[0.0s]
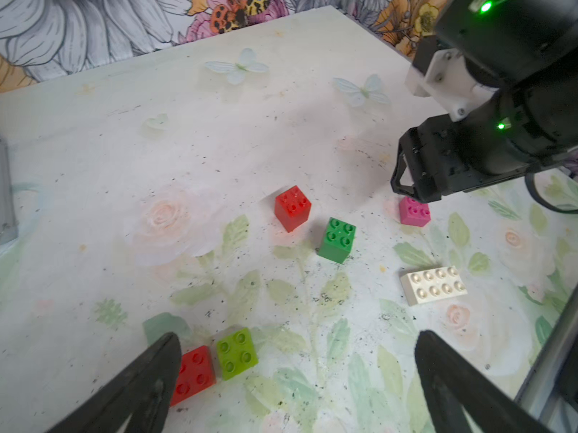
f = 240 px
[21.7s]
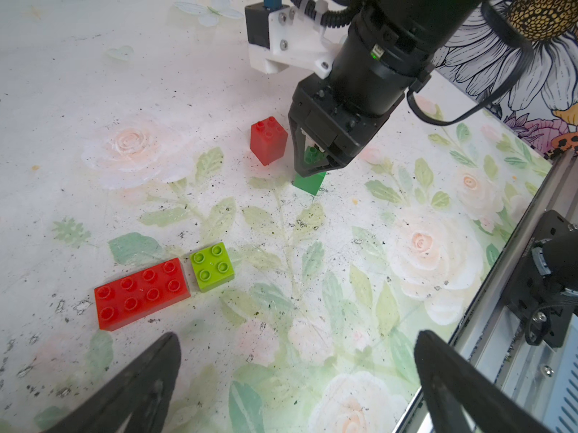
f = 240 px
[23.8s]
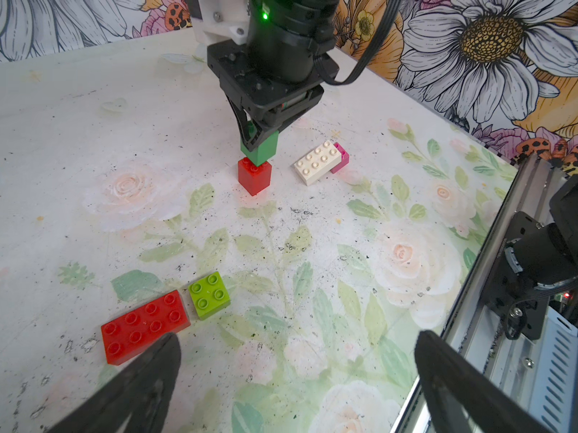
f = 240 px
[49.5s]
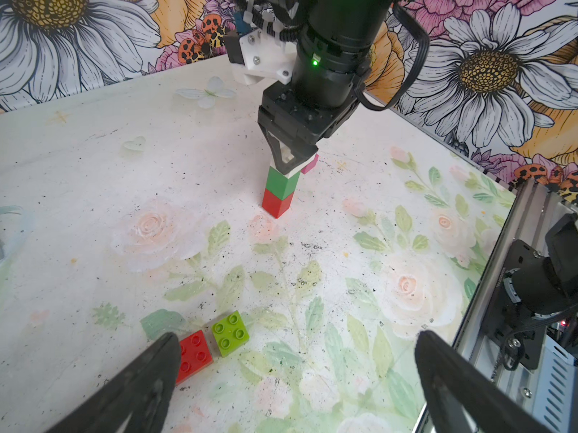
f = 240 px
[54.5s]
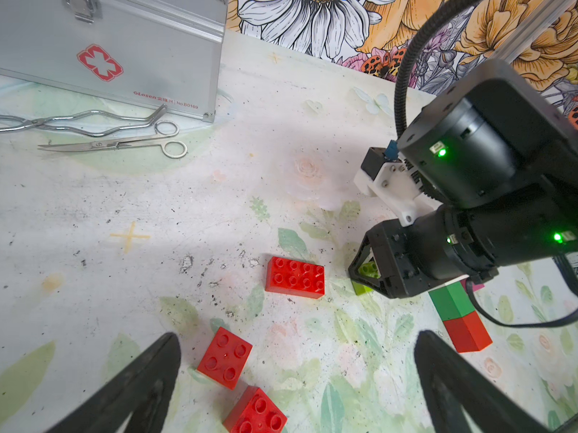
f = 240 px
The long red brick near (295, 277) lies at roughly 0.264 m from the camera.
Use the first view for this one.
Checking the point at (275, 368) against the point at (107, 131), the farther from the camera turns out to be the point at (107, 131).
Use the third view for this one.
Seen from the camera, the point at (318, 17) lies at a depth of 0.157 m.
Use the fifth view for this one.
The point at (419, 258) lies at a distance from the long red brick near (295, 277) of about 0.124 m.
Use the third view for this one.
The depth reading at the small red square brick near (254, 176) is 0.303 m.
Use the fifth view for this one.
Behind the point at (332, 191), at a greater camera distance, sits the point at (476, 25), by 0.210 m.
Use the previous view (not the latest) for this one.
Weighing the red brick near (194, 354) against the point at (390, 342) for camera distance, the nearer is the red brick near (194, 354).
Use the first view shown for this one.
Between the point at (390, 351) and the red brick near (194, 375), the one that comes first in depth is the red brick near (194, 375).
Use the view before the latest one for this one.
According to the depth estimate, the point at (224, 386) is 0.261 m from the camera.
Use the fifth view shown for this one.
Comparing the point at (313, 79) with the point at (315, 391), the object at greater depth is the point at (313, 79).
